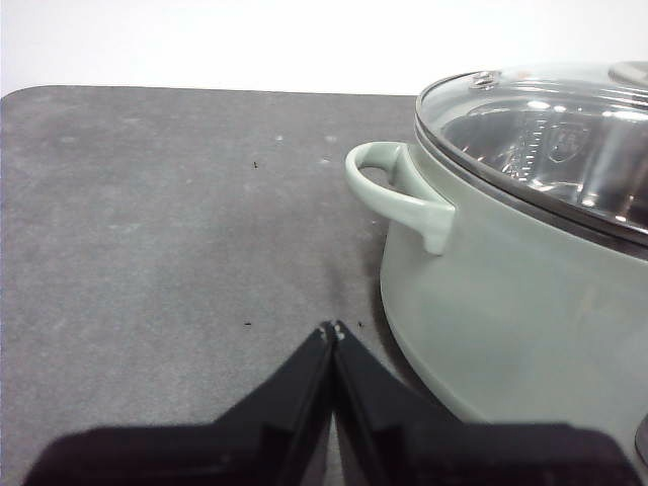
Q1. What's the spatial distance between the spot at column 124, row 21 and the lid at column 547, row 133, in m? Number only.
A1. 0.611

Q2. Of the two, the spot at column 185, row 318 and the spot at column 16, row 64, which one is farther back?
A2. spot at column 16, row 64

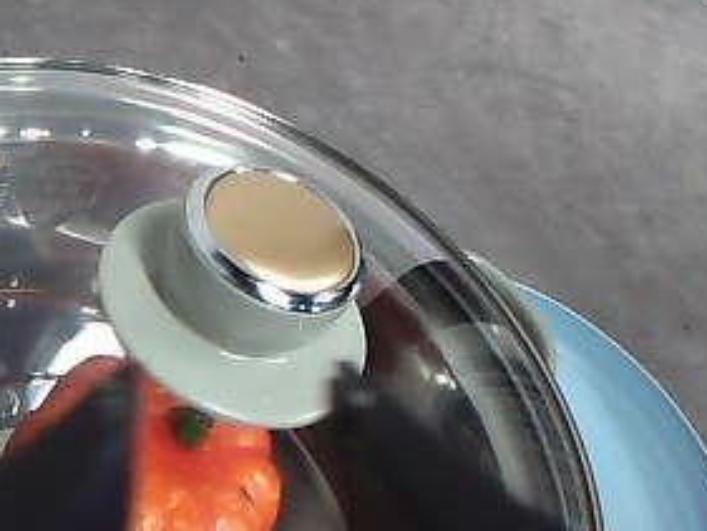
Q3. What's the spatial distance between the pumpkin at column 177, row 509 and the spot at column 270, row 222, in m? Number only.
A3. 0.095

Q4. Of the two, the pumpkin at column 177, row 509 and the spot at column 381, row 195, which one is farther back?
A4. spot at column 381, row 195

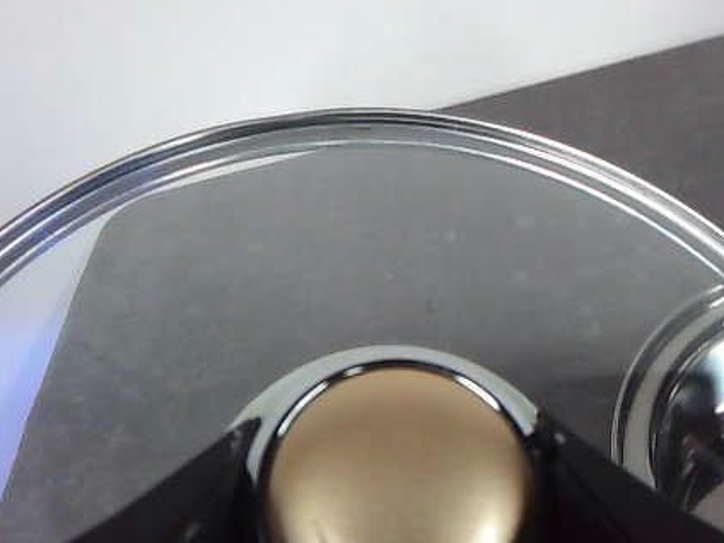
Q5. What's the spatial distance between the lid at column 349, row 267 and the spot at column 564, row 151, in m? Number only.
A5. 0.510

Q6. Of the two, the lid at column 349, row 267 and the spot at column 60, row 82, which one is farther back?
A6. spot at column 60, row 82

